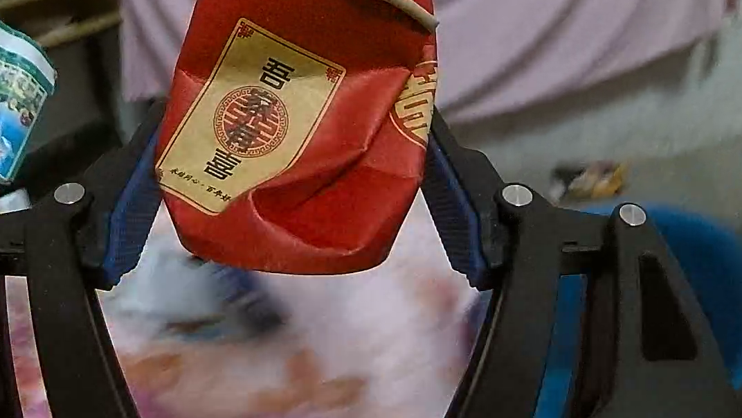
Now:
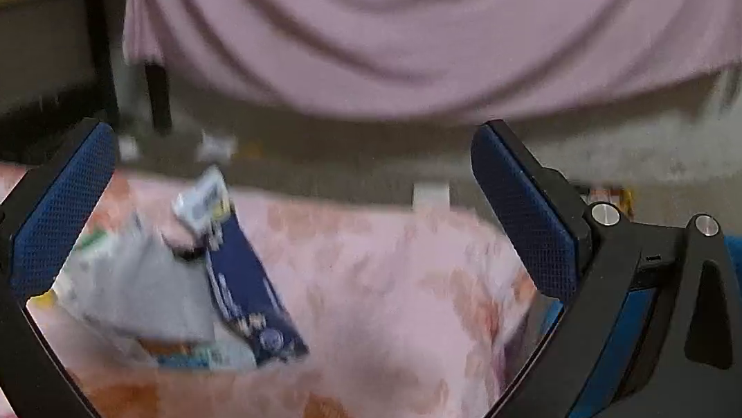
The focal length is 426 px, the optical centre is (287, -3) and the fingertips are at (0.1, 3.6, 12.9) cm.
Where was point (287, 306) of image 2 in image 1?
[280, 292]
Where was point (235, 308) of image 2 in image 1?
[238, 293]
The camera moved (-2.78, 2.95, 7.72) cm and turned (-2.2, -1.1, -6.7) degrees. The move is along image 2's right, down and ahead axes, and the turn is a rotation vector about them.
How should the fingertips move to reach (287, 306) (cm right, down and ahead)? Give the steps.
In image 1: (280, 292)
Lens distortion: too large to triangulate
Depth by eye ≈ 20.0 cm
Right of the camera ≈ 0.0 cm
Down from the camera ≈ 17.9 cm
Offset = (right, down, depth) - fingertips = (0.0, 17.9, 20.0) - (0.1, 3.6, 12.9) = (-0.1, 14.3, 7.1) cm
Between the fingers? no
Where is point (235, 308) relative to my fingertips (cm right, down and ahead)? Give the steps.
In image 1: (238, 293)
Lens distortion: too large to triangulate
Depth by eye ≈ 17.8 cm
Right of the camera ≈ -2.7 cm
Down from the camera ≈ 16.2 cm
Offset = (right, down, depth) - fingertips = (-2.7, 16.2, 17.8) - (0.1, 3.6, 12.9) = (-2.8, 12.6, 4.9) cm
Between the fingers? no
